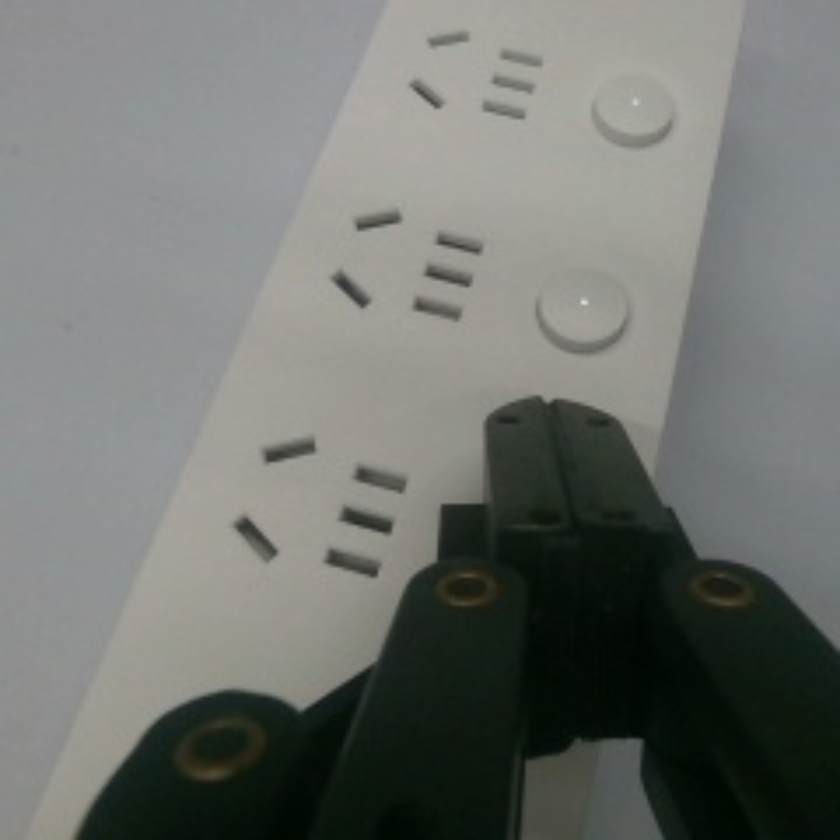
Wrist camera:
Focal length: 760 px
If someone pokes the left side of the round white button at (635, 99) from the camera's perspective, does it slide farther or closer with respect to the power strip?
a: farther b: closer

a: farther

If you reflected this image in a mirror held along its side edge, would the reflection show the power strip to the right or left of the round white button at (635, 99)?
a: right b: left

a: right

